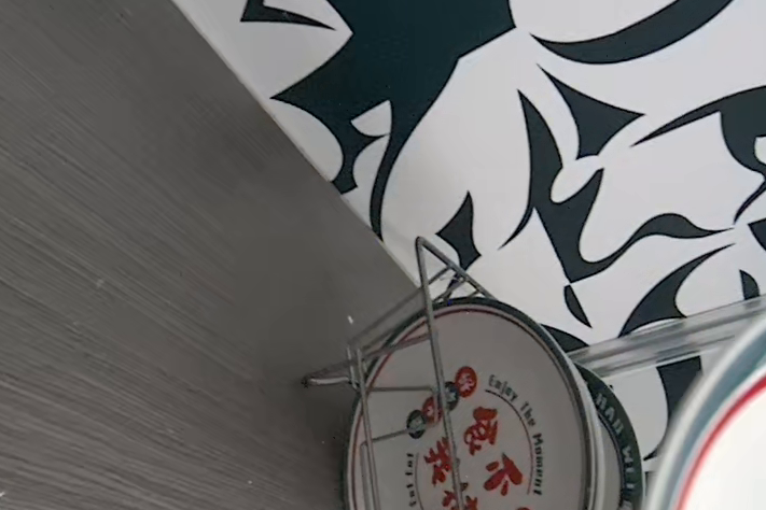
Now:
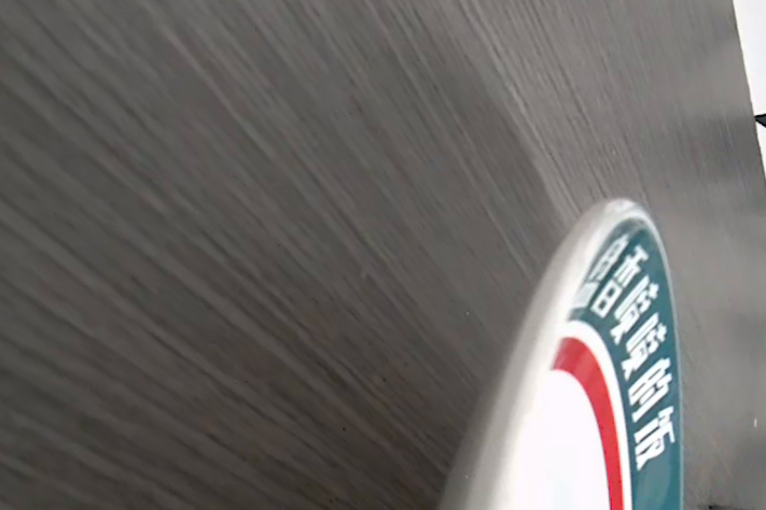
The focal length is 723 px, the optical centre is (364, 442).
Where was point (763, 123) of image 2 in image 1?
[281, 101]
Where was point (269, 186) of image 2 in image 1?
out of view
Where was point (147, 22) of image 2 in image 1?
out of view
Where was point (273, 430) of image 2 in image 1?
out of view
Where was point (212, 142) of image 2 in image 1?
out of view
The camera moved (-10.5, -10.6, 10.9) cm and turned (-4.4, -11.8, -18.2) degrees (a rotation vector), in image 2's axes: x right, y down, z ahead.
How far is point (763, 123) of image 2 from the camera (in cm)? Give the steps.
In image 1: (281, 101)
Lens distortion: small, but non-square pixels can throw off triangulation
Estimated depth ≈ 44.1 cm
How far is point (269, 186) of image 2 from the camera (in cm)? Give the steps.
In image 1: out of view, so can't triangulate
Estimated depth ≈ 12.9 cm
